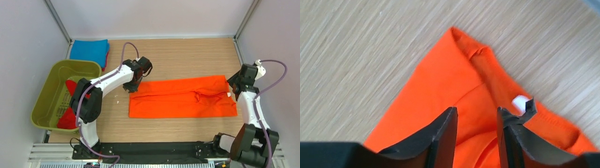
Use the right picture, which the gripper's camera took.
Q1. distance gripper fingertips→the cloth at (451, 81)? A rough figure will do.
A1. I'd put it at 14 cm.

